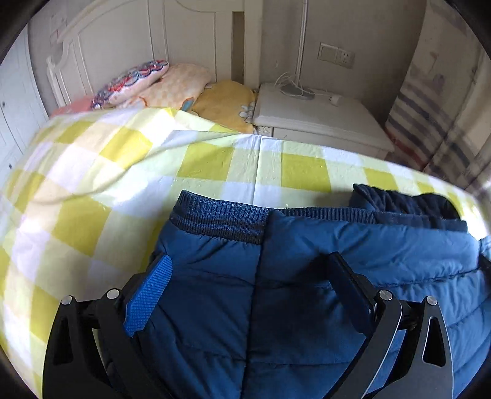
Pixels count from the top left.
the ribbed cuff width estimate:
24 mm
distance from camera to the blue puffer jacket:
106 mm
